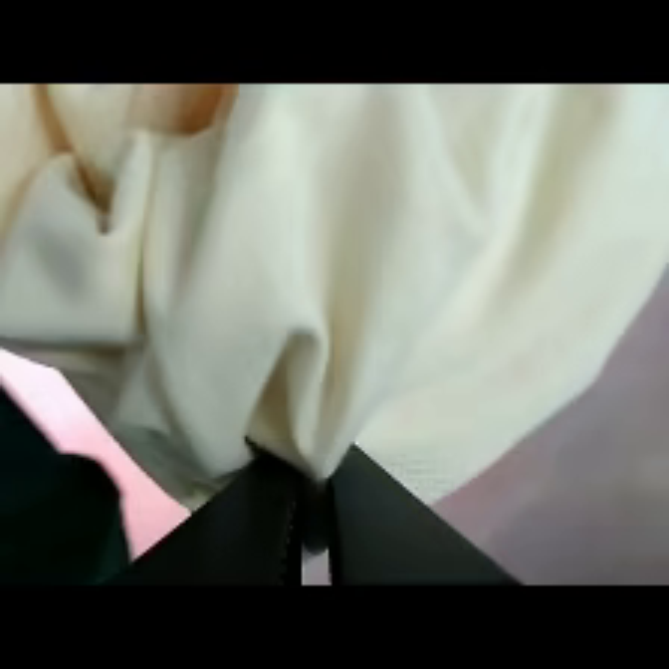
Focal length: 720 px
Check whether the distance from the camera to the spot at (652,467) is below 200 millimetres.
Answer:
no
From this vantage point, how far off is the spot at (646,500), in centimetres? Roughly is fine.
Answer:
29 centimetres
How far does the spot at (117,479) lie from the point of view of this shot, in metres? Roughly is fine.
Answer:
0.21 metres
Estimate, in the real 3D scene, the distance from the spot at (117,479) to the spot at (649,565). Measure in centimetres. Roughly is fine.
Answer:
22 centimetres
